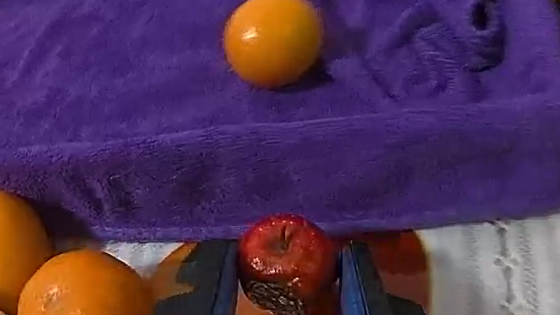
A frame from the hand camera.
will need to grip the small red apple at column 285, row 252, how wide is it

About 2.3 centimetres across.

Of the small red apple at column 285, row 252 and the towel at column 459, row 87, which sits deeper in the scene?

The towel lies farther out.

